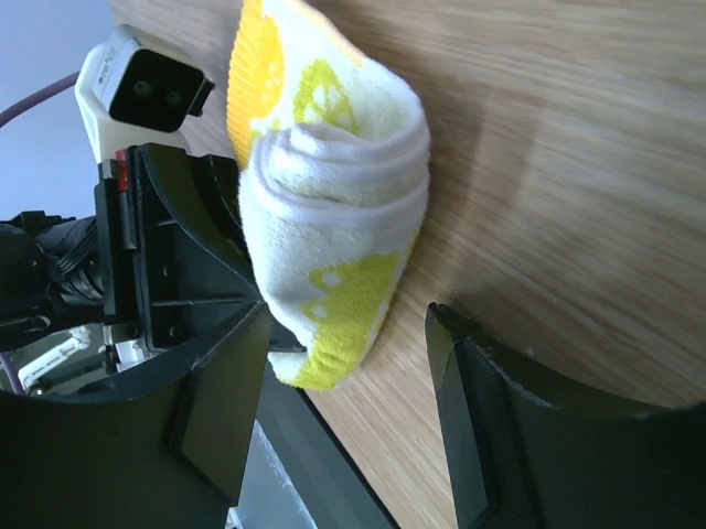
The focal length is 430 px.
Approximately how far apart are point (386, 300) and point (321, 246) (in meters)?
0.039

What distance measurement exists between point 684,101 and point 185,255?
193 millimetres

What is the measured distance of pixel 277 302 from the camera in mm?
145

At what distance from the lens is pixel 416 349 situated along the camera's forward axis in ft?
0.555

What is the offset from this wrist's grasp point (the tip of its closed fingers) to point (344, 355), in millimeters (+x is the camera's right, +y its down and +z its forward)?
(-1, 19, 23)

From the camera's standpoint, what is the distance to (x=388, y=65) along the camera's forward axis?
0.143m

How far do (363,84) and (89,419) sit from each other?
11.1 cm

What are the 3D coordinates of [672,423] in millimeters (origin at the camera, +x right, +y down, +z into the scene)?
(30, 15, 41)

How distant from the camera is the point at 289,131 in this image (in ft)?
0.395

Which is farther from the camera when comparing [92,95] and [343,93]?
[92,95]

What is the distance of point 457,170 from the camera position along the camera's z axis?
12.9cm

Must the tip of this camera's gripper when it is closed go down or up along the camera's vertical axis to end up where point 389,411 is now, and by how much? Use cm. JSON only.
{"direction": "down", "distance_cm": 5.0}

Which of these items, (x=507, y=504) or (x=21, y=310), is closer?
(x=507, y=504)

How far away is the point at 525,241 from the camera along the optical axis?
115mm

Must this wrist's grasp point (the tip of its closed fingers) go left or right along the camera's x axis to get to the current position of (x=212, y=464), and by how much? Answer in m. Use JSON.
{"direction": "left", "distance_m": 0.028}

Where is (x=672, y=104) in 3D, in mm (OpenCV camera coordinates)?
(60, -30, 81)

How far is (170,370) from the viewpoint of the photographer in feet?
0.281

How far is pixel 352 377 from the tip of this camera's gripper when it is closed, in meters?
0.083

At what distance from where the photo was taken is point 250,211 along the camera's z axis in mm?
129

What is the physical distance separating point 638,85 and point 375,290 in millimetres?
92

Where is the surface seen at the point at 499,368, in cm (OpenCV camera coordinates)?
(3.0, 2.2, 8.9)

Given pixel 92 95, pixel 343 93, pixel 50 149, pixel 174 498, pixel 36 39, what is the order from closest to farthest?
pixel 174 498, pixel 343 93, pixel 92 95, pixel 36 39, pixel 50 149

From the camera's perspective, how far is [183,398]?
7.6 cm

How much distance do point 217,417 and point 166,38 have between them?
367mm

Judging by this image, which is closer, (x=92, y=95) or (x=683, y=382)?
(x=683, y=382)

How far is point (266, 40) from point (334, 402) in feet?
0.616

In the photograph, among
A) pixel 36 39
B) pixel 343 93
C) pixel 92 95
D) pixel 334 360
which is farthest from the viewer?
pixel 36 39
